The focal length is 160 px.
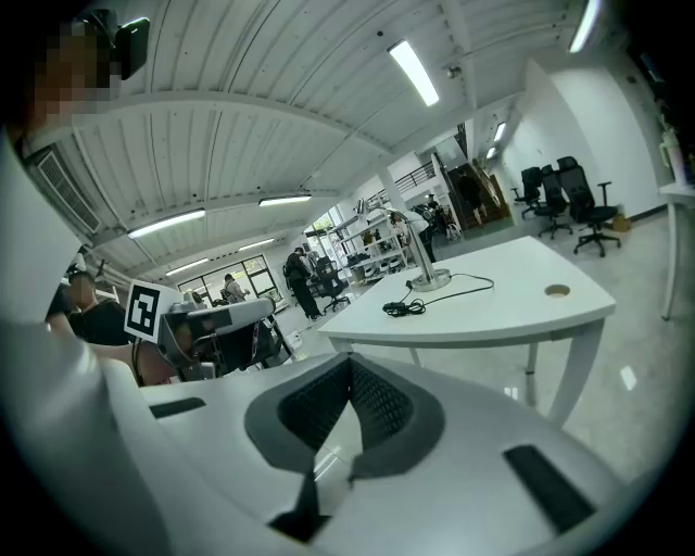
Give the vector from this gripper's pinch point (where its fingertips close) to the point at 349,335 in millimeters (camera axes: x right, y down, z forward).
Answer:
(9, 148, 417)

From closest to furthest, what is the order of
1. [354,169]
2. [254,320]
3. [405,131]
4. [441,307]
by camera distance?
[254,320]
[441,307]
[405,131]
[354,169]

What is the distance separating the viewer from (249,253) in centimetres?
514.3

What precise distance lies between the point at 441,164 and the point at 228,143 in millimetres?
5273

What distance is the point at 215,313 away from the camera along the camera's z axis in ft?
0.470

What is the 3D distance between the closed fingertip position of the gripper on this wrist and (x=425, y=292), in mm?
500

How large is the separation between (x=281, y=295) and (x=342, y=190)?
3.865 metres

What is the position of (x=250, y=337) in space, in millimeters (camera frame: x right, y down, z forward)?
(-121, 78, 179)

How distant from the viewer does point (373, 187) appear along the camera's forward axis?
442.1 cm

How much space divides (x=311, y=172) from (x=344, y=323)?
11.195ft

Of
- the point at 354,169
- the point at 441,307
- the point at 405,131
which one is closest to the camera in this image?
the point at 441,307

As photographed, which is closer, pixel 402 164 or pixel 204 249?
pixel 204 249

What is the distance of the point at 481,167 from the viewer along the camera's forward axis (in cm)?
346.7

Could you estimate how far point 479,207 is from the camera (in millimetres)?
3766

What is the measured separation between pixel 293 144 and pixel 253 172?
2.691 ft

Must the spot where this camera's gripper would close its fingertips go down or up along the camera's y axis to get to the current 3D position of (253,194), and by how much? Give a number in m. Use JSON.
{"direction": "up", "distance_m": 1.651}

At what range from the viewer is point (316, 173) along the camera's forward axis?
2.884 metres

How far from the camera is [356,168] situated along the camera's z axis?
3.554 metres

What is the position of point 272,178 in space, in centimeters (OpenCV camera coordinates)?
(-143.8, -180.5, 268.3)

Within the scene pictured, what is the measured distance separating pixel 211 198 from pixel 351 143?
8.925ft

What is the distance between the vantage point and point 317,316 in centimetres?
354.3

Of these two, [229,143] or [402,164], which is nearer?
[229,143]

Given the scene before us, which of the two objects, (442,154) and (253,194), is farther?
(442,154)

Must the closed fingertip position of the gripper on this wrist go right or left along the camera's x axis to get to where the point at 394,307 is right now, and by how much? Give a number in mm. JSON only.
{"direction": "right", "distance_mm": 139}

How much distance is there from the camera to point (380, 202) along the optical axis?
3346 mm

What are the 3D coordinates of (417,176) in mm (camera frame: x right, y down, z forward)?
(2083, -2951, 4318)

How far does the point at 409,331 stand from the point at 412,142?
13.018 feet
